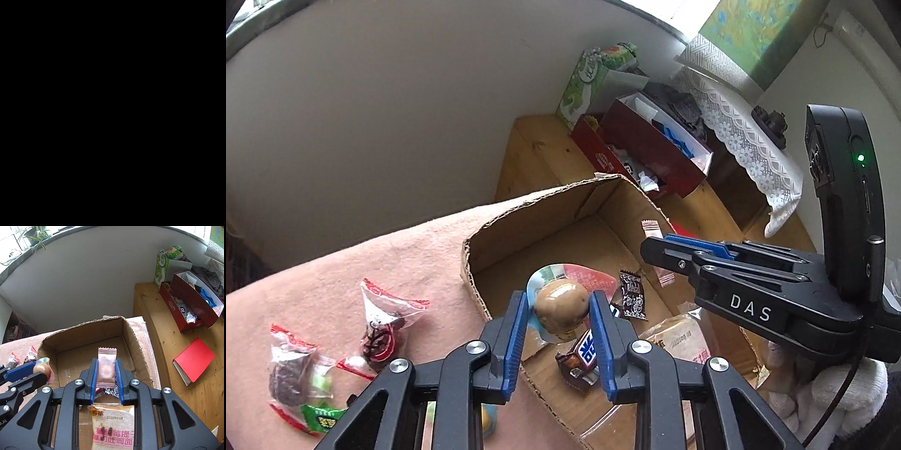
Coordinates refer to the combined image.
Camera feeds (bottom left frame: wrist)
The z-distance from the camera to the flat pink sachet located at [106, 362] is 126 mm.
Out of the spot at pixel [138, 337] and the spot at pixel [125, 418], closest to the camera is the spot at pixel [125, 418].
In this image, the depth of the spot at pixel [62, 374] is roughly 195 mm.
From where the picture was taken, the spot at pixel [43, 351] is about 173 mm away.
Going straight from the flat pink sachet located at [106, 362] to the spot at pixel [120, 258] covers 578 mm.
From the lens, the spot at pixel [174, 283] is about 429 mm away.
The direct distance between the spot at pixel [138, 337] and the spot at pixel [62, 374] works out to 178 mm.
